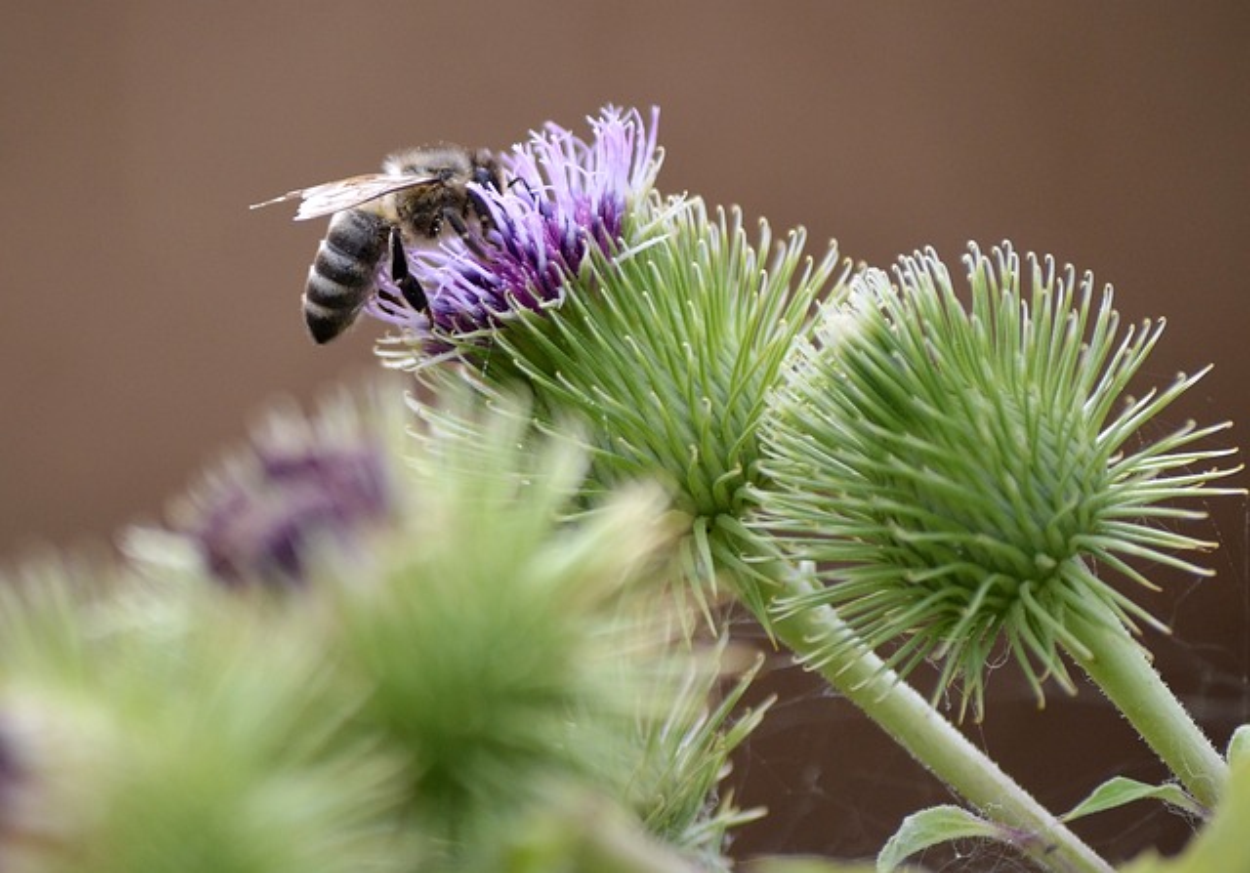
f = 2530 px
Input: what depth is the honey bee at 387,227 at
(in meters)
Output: About 0.155 m
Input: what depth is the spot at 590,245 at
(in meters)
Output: About 0.131 m
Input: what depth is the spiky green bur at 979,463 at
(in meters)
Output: About 0.119 m
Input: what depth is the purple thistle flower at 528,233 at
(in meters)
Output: About 0.134 m
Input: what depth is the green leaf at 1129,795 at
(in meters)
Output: About 0.113 m
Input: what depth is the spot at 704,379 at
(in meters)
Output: About 0.129 m
